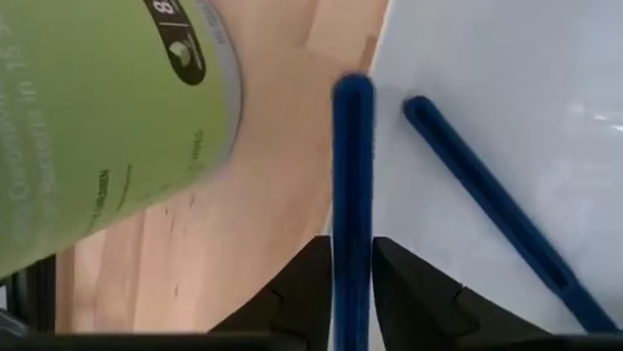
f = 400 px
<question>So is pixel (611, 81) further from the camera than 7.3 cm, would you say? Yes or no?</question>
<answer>yes</answer>
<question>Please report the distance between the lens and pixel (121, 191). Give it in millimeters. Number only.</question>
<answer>124</answer>
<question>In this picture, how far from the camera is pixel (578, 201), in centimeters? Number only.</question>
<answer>14</answer>
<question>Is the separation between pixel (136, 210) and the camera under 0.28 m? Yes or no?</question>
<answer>yes</answer>
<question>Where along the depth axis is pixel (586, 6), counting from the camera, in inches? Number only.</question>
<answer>5</answer>
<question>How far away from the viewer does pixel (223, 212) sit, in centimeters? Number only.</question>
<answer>20</answer>
